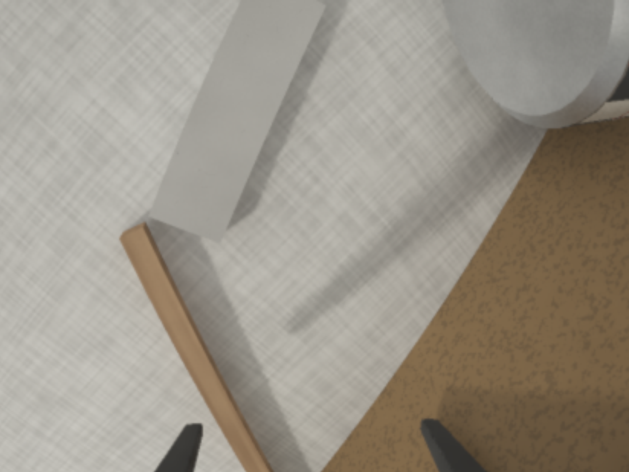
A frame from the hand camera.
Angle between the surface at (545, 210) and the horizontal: 90°
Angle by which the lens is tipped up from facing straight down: 20°
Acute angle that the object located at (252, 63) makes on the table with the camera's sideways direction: 65°
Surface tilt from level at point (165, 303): 0°
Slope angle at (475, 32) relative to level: 90°
